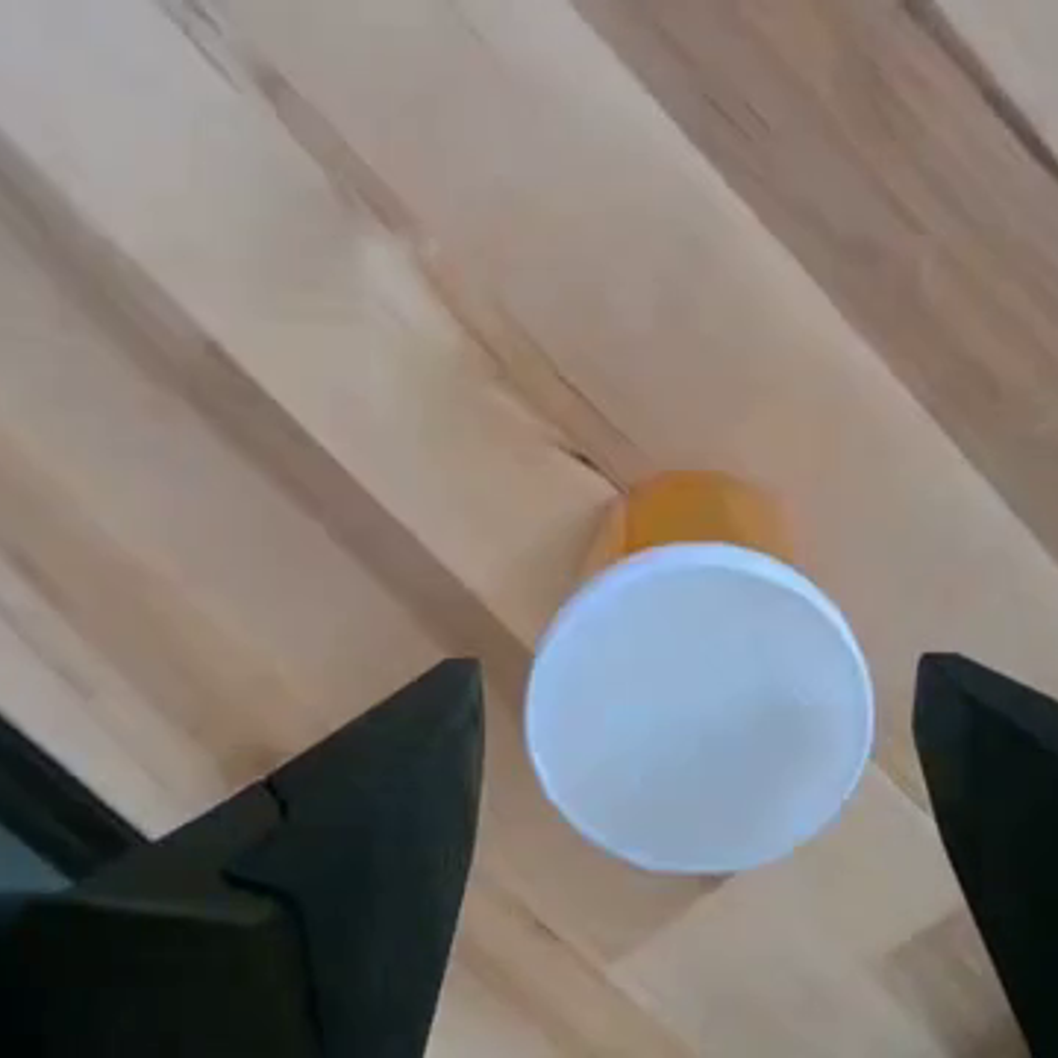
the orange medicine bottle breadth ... 1.8 inches
